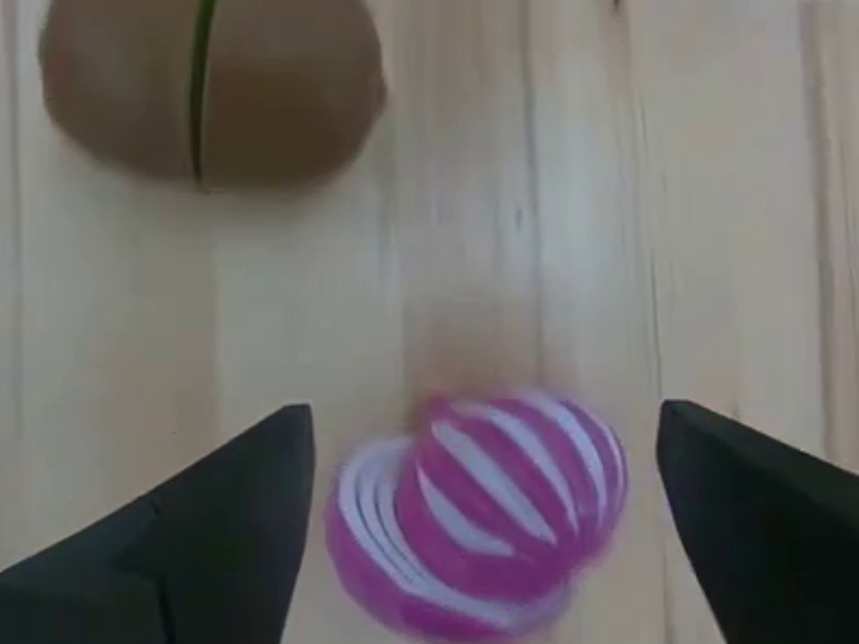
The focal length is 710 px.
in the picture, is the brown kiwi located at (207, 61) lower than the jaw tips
No.
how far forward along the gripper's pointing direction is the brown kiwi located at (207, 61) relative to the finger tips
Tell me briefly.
3.6 centimeters from the fingertips.
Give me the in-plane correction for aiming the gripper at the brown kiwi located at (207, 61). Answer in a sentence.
Move 4.9 centimeters left and 5.3 centimeters up.
